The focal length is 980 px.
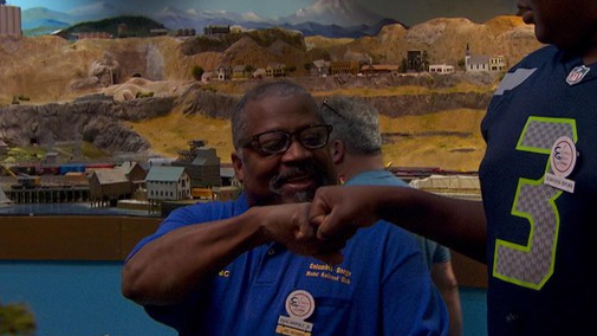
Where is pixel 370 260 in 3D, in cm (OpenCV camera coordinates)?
(20, 26, 272)

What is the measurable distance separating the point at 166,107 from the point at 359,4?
1.91 meters

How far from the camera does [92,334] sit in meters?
5.87

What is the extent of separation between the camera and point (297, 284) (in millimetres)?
2682

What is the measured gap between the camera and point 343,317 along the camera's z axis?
2659 millimetres

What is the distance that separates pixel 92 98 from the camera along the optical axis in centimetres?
753

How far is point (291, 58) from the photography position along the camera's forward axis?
7716 millimetres

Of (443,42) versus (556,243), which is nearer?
(556,243)

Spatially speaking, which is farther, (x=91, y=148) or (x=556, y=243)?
(x=91, y=148)

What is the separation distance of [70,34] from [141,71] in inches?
24.0

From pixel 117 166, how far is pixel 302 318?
4.74 m

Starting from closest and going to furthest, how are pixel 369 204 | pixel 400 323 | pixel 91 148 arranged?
pixel 369 204
pixel 400 323
pixel 91 148

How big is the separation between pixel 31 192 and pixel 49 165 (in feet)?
1.62

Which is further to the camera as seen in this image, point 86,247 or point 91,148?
point 91,148

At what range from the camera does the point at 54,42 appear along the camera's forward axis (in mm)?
7678

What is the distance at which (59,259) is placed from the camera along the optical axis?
6.22 meters

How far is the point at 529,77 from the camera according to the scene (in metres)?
1.73

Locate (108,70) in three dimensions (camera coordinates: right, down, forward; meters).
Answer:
(-1.48, -0.76, 7.72)

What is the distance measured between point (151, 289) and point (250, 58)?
17.2 feet

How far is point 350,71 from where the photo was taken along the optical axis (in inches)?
294

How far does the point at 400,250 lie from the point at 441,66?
4.84 metres

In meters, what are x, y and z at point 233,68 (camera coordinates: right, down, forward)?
(-0.50, -0.77, 7.58)

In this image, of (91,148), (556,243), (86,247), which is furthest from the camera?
(91,148)
